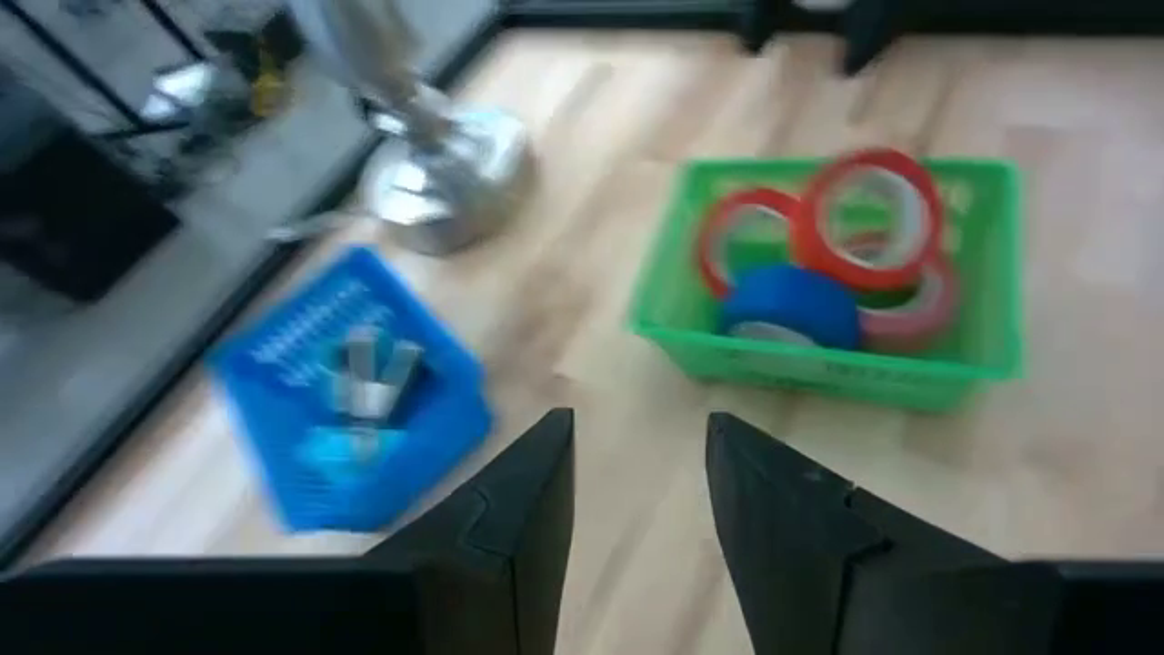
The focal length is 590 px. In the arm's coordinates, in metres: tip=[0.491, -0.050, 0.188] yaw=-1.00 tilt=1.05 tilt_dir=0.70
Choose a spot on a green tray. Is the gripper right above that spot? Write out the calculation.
Green tray: at (828, 364)
Spot straight below the gripper: (706, 641)
Gap right in the picture ≈ 0.065 m
Gap up in the picture ≈ 0.090 m
Picture right, in the arm's axes = (cos(yaw), sin(yaw)) = (cos(-1.00), sin(-1.00)) = (0.540, -0.841)
Picture up, in the arm's axes = (-sin(yaw), cos(yaw)) = (0.841, 0.540)
Move = gap right × picture right + gap up × picture up = 0.065 × (0.540, -0.841) + 0.090 × (0.841, 0.540) = (0.111, -0.006) m
Target = tip + move = (0.491, -0.050) + (0.111, -0.006) = (0.602, -0.056) m
Distance to move = √(0.111² + (-0.006)²) = 0.111 m
Lined up (within 0.02 m)? 0.111 ≥ 0.02, so no
